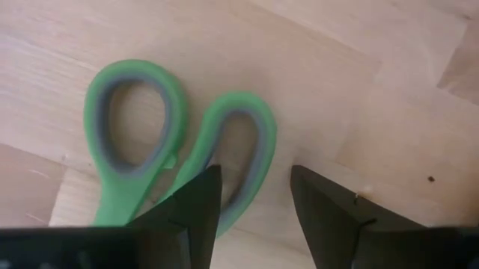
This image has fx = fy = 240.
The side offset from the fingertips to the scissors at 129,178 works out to 0.055 metres left.
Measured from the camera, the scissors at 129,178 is 0.097 metres away.
